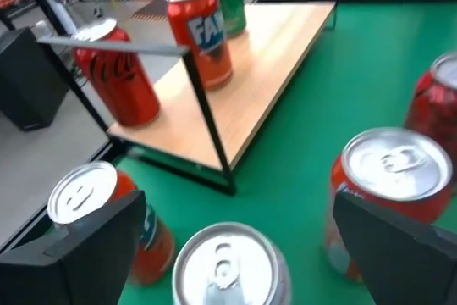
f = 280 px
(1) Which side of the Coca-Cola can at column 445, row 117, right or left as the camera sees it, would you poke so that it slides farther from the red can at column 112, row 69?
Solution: Left
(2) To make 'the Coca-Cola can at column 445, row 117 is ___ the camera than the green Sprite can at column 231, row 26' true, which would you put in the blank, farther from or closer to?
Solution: Closer to
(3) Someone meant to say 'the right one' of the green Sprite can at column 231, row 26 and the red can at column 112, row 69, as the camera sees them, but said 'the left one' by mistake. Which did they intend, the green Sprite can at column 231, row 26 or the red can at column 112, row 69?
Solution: The green Sprite can
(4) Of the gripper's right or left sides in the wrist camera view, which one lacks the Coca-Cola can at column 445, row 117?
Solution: Left
